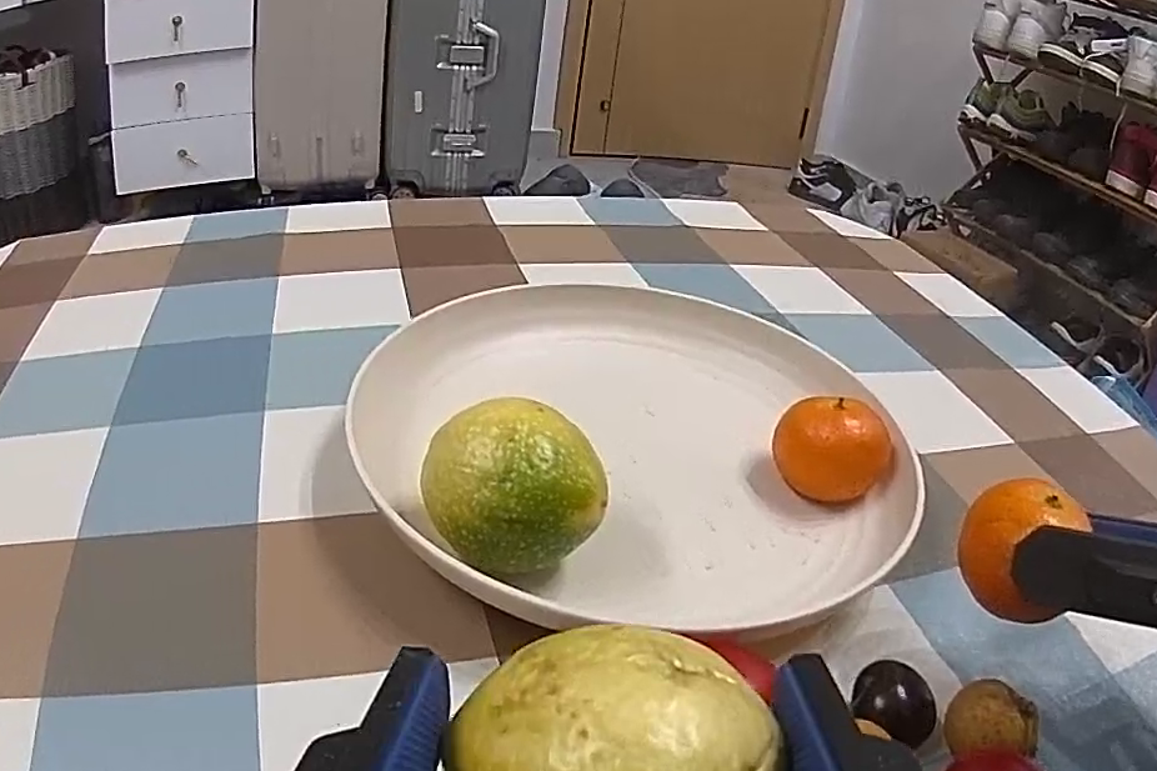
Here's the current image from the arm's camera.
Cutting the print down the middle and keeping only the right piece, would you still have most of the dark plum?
Yes
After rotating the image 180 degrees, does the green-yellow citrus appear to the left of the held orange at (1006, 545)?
No
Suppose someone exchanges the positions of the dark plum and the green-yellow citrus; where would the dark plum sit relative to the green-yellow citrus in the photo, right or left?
Left
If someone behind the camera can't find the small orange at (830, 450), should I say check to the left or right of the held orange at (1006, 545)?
Left
